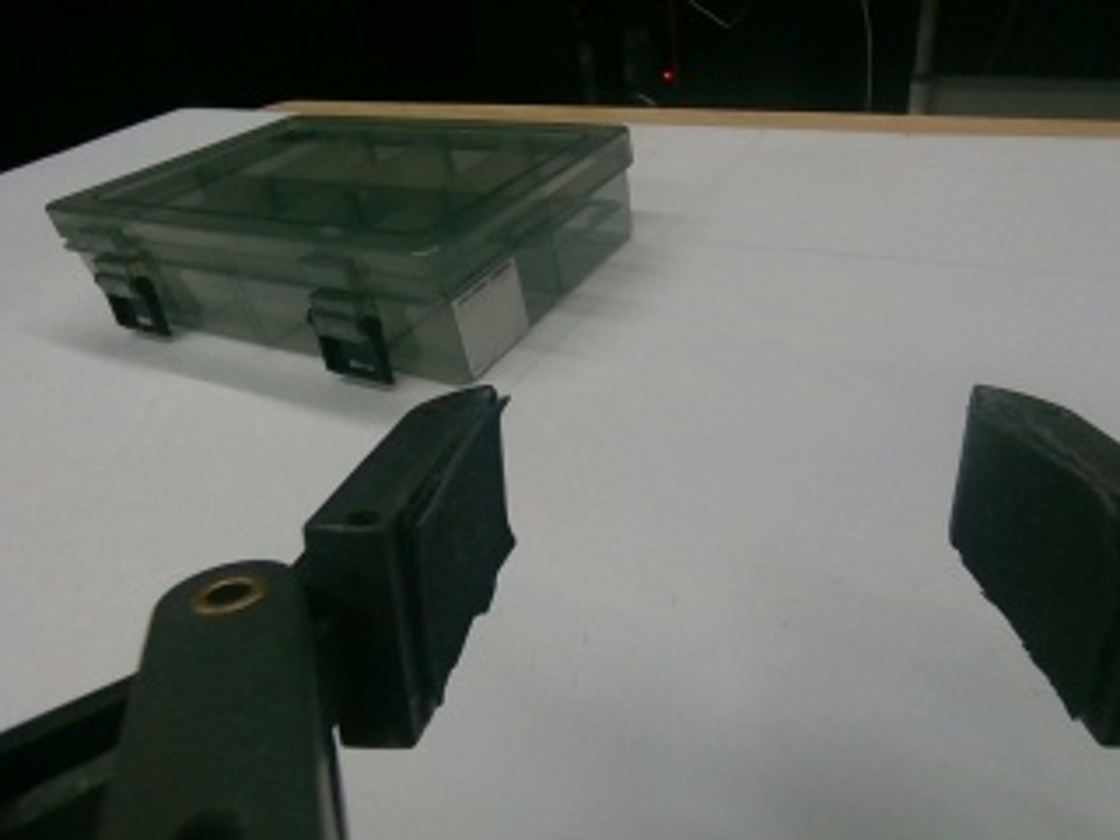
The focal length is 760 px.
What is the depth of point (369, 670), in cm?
7.1
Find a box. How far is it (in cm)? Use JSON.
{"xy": [369, 243], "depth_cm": 23.4}
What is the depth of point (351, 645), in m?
0.071
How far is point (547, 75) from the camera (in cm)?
139.8
